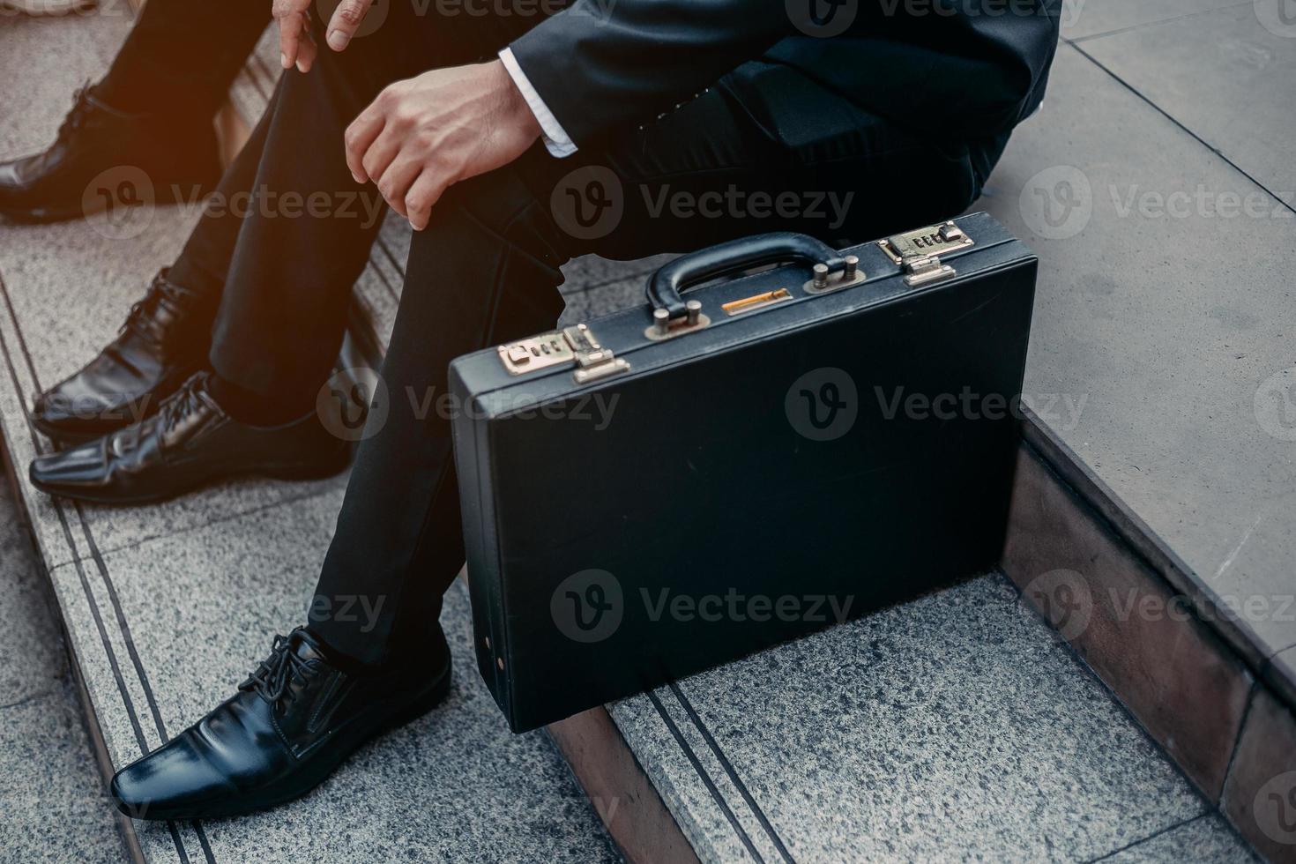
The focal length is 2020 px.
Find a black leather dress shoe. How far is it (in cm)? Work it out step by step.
Position in the image: (279, 733)
Edge pixels: (118, 806), (447, 656)
Apparent size = √((447 - 118)² + (806 - 656)²) = 362 px
Physical size ≈ 26.9 cm
Depth = focal length × physical size / apparent size = 2020 × 26.9 / 362 = 150.1 cm
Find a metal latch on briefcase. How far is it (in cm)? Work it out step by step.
Position in the image: (562, 353)
Edge pixels: (496, 350), (629, 364)
Apparent size = √((629 - 496)² + (364 - 350)²) = 134 px
Physical size ≈ 8.5 cm
Depth = focal length × physical size / apparent size = 2020 × 8.5 / 134 = 128.1 cm
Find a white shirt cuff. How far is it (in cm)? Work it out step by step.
Position in the image: (540, 109)
Edge pixels: (503, 51), (567, 156)
Apparent size = √((567 - 503)² + (156 - 51)²) = 123 px
Physical size ≈ 8.3 cm
Depth = focal length × physical size / apparent size = 2020 × 8.3 / 123 = 136.3 cm
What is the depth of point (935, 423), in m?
1.42
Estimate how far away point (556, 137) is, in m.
1.36
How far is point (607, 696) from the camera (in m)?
1.45
